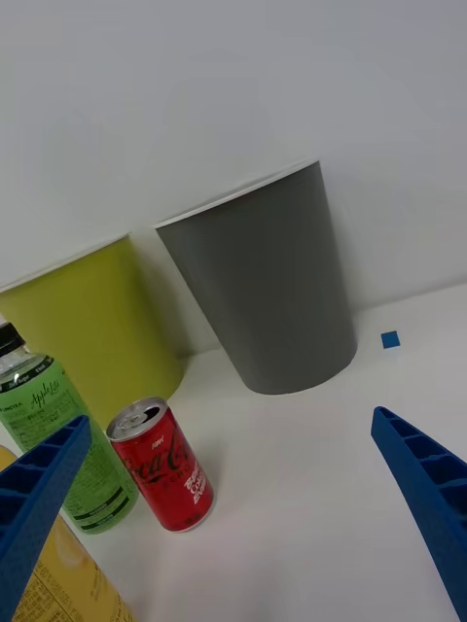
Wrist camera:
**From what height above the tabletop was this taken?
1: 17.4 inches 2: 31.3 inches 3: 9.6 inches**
3

